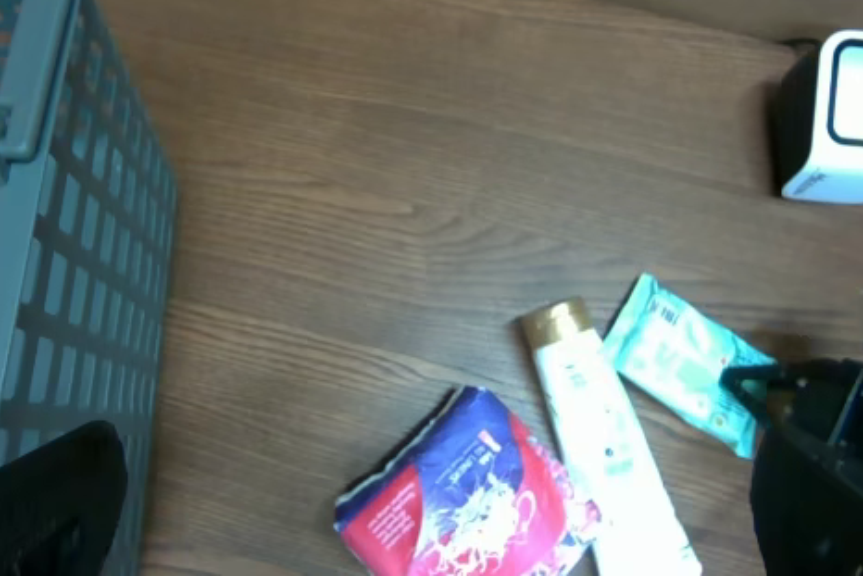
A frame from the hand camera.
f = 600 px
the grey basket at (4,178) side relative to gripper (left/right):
Left
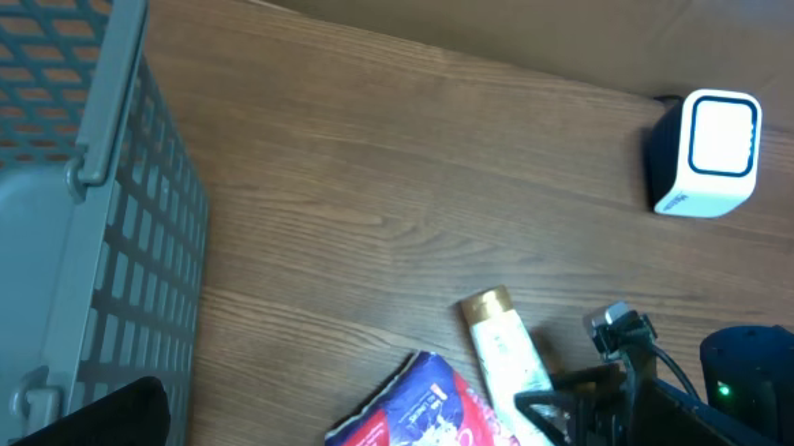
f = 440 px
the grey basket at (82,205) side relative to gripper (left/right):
Left
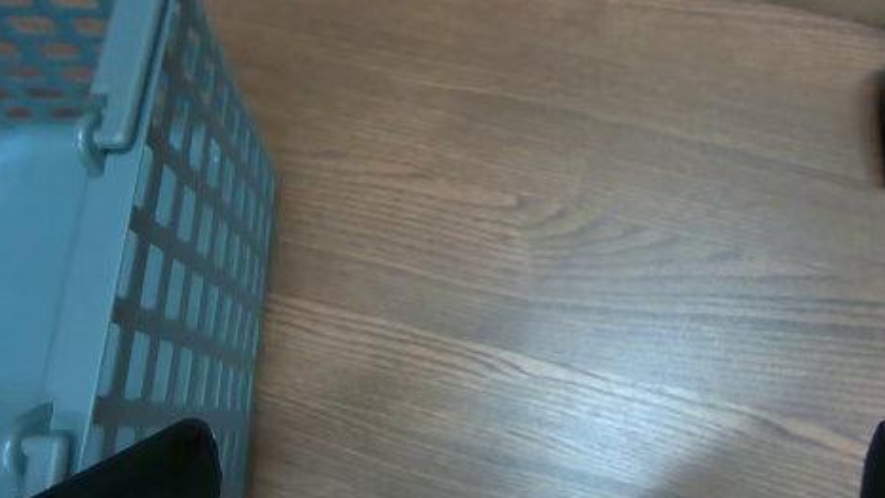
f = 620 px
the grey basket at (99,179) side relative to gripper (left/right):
Left
